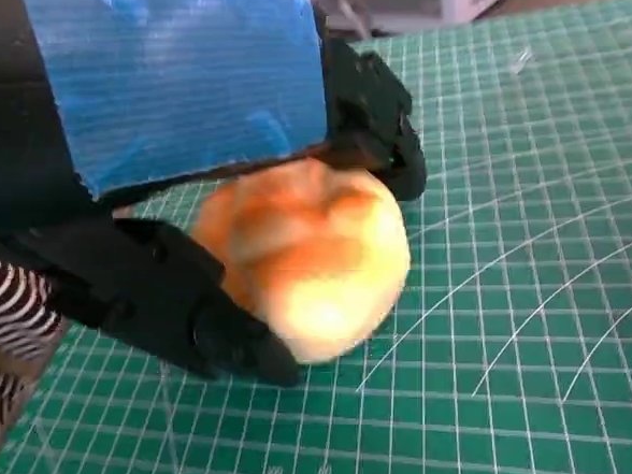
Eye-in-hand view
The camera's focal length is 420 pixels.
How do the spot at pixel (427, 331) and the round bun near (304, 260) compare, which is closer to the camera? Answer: The round bun near (304, 260)
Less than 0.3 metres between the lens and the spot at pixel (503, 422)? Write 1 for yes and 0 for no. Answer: 1
